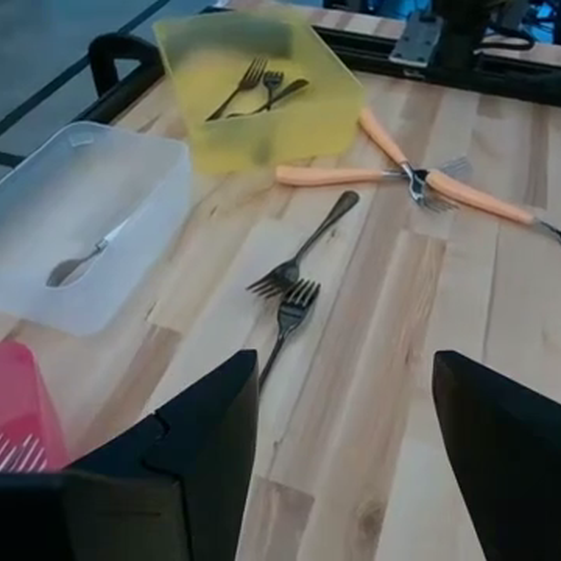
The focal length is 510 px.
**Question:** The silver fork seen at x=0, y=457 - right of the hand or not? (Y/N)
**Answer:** N

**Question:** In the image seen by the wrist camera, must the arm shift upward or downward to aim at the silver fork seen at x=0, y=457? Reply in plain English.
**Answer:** Down, in the image.

